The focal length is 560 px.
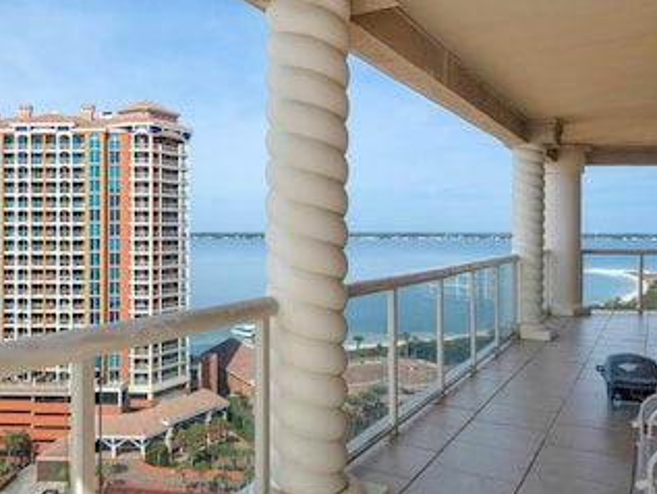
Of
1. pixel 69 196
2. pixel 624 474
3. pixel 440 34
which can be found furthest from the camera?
pixel 69 196

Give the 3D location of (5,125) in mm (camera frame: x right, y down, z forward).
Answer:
(-3986, -1492, 6426)

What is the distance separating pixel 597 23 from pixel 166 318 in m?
4.00

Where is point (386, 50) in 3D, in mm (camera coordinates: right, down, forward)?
(367, -1344, 3909)

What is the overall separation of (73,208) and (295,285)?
171 inches

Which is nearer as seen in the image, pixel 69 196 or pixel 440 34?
pixel 440 34

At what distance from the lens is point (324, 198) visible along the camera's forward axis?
2.65 m

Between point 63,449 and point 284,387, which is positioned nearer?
point 63,449

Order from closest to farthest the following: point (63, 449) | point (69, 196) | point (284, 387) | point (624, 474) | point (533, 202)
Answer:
point (63, 449) → point (284, 387) → point (624, 474) → point (69, 196) → point (533, 202)

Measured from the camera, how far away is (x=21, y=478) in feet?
4.96

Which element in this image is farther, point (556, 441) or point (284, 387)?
point (556, 441)

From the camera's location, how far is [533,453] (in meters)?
3.84

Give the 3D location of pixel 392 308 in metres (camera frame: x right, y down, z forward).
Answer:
(0.43, 0.44, 4.11)

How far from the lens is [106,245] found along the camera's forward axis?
542 cm

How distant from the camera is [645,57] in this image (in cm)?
529

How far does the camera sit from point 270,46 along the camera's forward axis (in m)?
2.68

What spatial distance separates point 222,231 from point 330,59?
13.1 metres

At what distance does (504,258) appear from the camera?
7517mm

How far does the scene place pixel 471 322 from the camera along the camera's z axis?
6103mm

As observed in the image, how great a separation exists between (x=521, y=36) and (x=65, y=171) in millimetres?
5017

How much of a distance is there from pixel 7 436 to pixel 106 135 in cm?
516

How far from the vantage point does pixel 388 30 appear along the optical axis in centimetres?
386

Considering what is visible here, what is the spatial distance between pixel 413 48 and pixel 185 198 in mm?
2456
